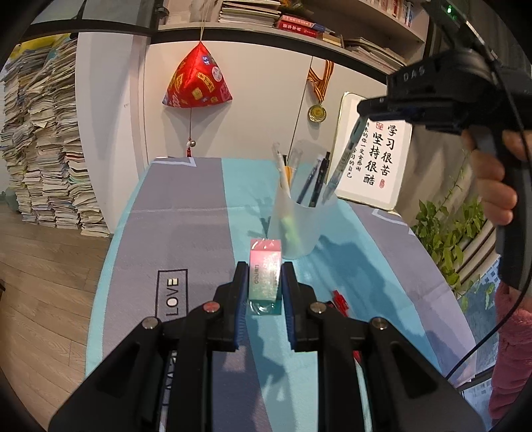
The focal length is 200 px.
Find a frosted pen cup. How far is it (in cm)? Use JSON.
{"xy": [298, 225], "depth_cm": 23.8}
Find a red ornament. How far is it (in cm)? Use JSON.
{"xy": [198, 83], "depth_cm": 38.5}
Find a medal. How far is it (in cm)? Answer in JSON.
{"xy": [316, 111], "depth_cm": 61.2}
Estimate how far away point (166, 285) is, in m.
0.211
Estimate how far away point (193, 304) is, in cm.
20.2
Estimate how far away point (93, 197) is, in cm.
67.5
